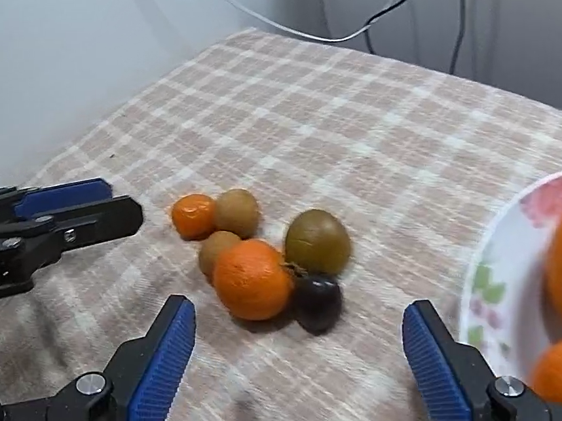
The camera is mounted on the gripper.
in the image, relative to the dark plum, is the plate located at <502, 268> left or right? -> right
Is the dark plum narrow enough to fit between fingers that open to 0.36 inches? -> nope
